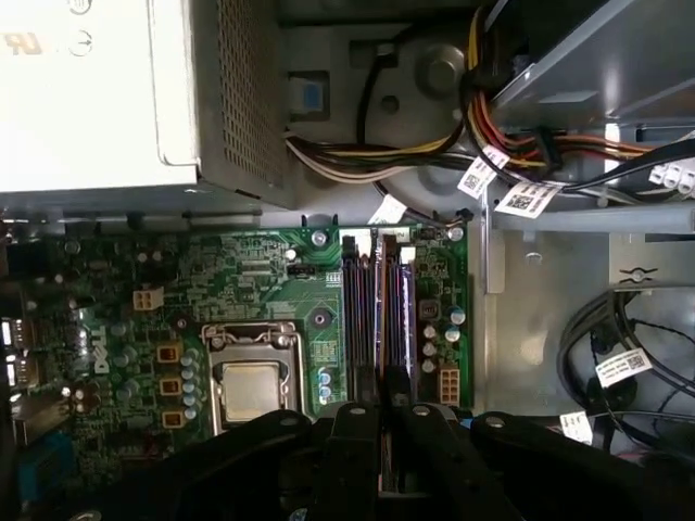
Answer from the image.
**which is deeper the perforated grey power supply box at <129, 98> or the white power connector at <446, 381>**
the white power connector

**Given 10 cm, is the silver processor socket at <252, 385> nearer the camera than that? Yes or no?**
no

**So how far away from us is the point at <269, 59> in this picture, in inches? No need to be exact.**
7 in

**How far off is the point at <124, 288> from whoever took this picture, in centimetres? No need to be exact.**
23 cm

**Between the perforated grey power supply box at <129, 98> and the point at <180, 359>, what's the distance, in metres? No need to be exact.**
0.18 m

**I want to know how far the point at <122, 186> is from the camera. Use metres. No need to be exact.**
0.08 m

